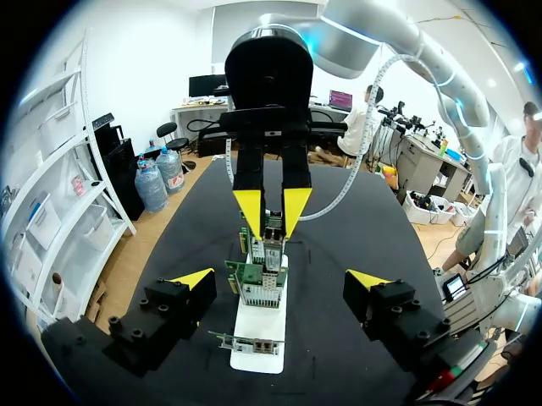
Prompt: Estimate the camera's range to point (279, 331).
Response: The camera is 9.1 in from point (279, 331).

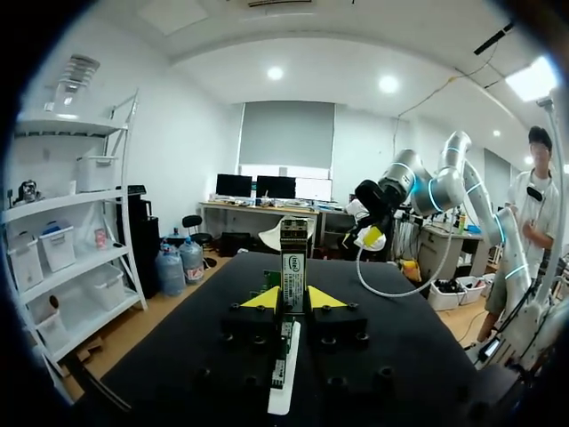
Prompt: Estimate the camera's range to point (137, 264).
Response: The camera is 44.7 in from point (137, 264).

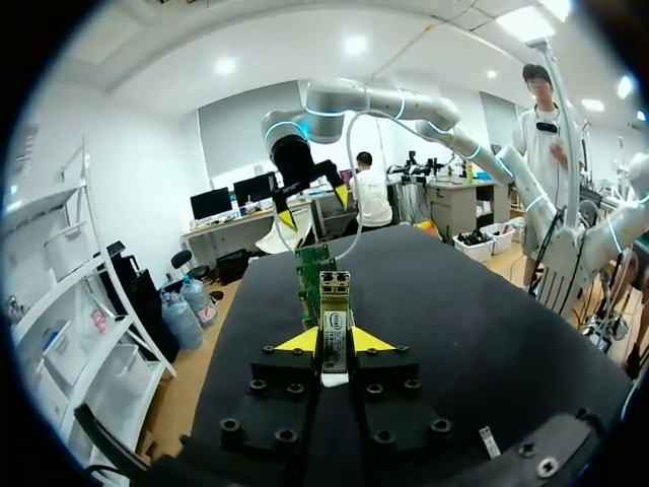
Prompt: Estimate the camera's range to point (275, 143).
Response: The camera is 13.2 in from point (275, 143).

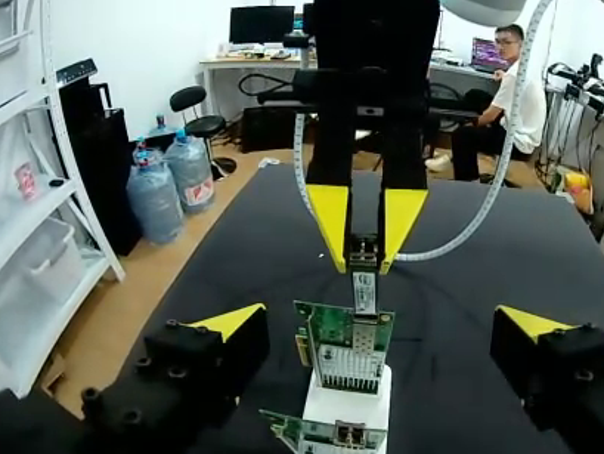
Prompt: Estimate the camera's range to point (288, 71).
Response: The camera is 110.7 in from point (288, 71).

